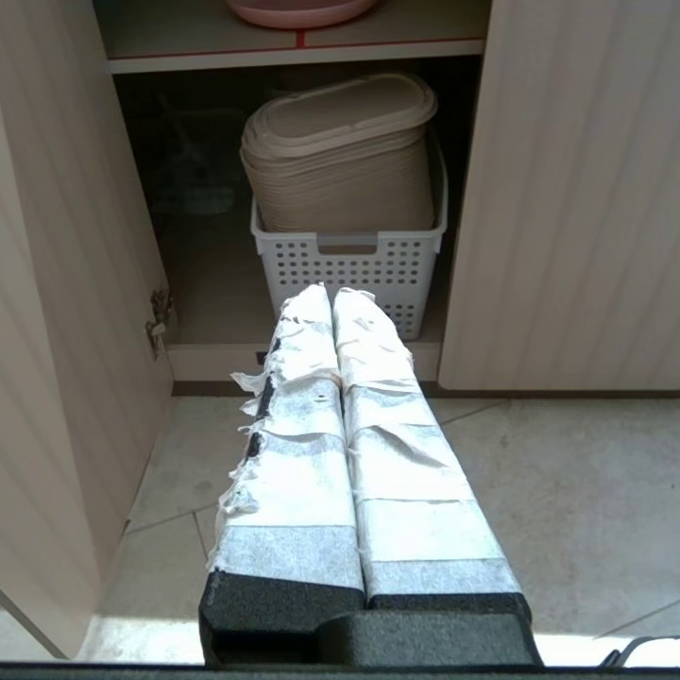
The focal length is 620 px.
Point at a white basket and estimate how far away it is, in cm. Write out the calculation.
Position in the image: (389, 270)
Endpoints: (267, 280), (445, 229)
Size in the image = √((445 − 267)² + (280 − 229)²) = 185 px
Actual size ≈ 24.9 cm
Depth = focal length × actual size ÷ size in the image = 620 × 24.9 ÷ 185 = 83.4 cm
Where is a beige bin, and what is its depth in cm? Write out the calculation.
Position in the image: (335, 138)
Endpoints: (242, 156), (425, 151)
Size in the image = √((425 − 242)² + (156 − 151)²) = 183 px
Actual size ≈ 23.2 cm
Depth = focal length × actual size ÷ size in the image = 620 × 23.2 ÷ 183 = 78.6 cm
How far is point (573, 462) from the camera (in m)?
0.841
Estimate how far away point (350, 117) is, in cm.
75.0
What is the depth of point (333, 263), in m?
0.834
